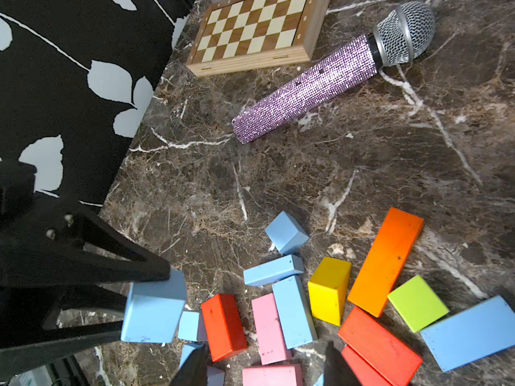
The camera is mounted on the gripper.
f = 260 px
If a robot asked for the leftmost of the pink block at (272, 384) and the cube at (154, 307) picked the pink block at (272, 384), did it make a mistake? Answer: Yes.
When packing items in order from the camera's right side to its left side, would the gripper be packed after the cube at (154, 307)? Answer: No.
If the arm drove the camera straight at either of the cube at (154, 307) or the pink block at (272, 384) at the same speed, which would leave less time to stop before impact? Answer: The cube.
